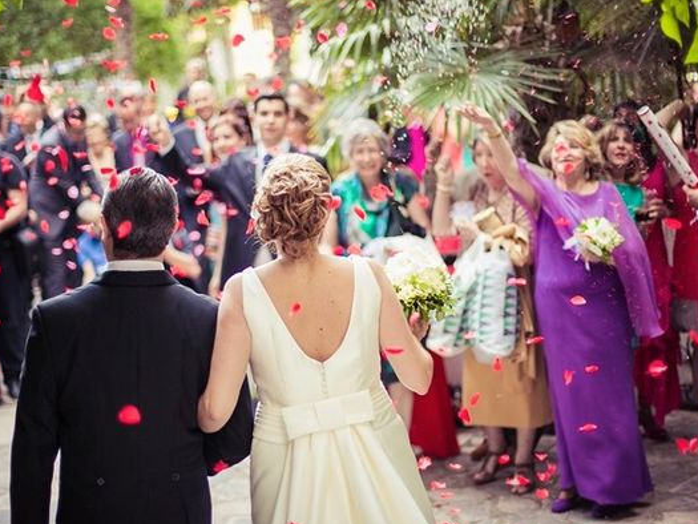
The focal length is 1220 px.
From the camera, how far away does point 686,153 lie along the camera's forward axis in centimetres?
727

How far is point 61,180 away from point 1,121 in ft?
9.48

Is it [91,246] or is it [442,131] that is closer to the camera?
[442,131]

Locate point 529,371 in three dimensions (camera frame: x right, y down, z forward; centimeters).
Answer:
(104, 63, 703)

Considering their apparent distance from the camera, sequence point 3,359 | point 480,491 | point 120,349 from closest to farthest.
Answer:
point 120,349 < point 480,491 < point 3,359

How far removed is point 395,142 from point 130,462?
434 centimetres

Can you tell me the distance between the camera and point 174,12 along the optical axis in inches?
661

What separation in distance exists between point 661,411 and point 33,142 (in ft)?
21.1

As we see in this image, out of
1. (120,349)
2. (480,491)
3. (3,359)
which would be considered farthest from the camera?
(3,359)

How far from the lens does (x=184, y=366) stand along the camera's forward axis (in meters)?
3.85

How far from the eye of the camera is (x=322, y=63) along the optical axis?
27.0 ft

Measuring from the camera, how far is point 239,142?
870cm

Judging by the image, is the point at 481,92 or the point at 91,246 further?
the point at 91,246

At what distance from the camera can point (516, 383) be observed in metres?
7.07

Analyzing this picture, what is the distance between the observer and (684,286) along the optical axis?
7.25 meters

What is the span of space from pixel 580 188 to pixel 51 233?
491 centimetres

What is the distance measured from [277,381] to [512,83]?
3625mm

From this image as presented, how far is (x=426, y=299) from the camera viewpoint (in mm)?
4919

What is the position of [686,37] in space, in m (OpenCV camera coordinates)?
(1.96, -1.30, 7.10)

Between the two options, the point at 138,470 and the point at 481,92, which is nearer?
the point at 138,470

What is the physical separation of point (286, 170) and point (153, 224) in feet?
1.76

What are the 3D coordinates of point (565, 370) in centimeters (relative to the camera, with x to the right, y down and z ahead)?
(117, 58, 659)

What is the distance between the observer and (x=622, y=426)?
650 cm
